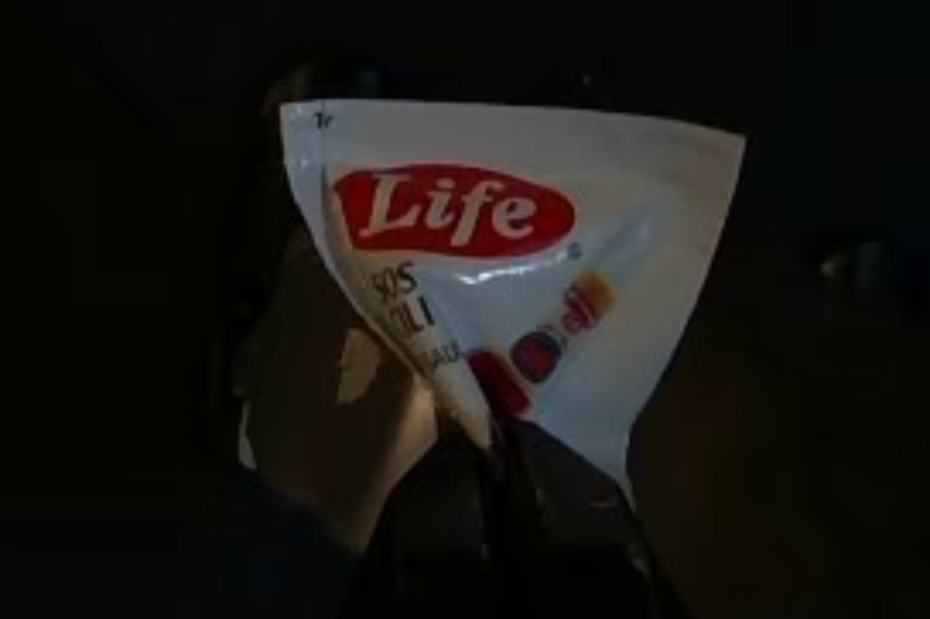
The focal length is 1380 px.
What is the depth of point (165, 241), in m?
0.565
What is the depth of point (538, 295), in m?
0.122
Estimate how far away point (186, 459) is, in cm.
57.5
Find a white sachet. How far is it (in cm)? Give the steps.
Position in the image: (497, 241)
Edges: (289, 184), (689, 314)
Size in pixels = sqrt((689 - 289)**2 + (314 - 184)**2) = 421 px
Actual size ~ 3.9 cm
Depth = focal length * actual size / size in pixels = 1380 * 3.9 / 421 = 12.8 cm
